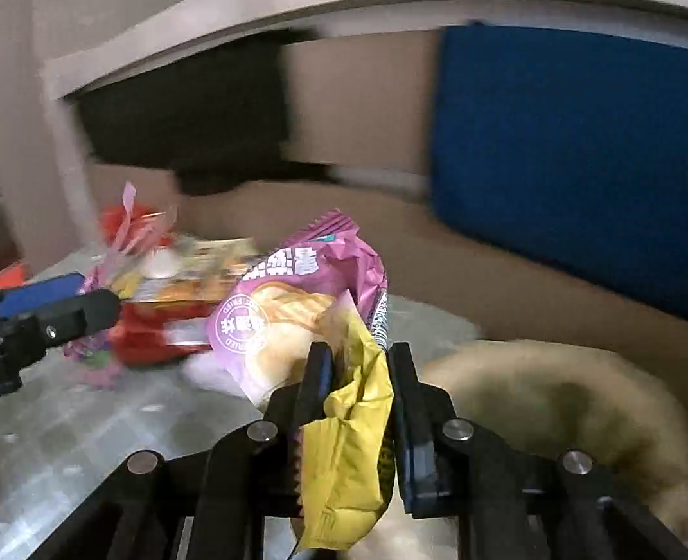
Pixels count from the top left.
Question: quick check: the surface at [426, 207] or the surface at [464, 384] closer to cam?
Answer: The surface at [464, 384].

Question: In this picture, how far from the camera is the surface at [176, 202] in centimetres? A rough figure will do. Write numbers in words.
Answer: Sixty-one centimetres.

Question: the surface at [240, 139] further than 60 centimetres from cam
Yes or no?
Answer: No.

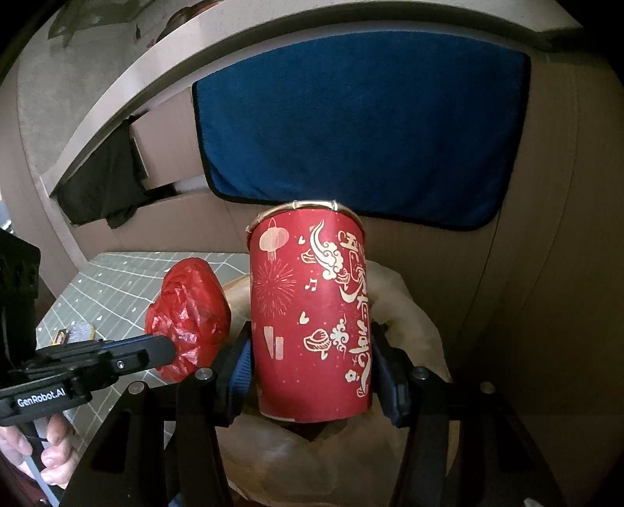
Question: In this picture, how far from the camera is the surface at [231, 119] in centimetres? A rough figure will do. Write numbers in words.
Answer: Twenty-three centimetres.

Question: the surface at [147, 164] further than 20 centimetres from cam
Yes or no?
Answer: Yes.

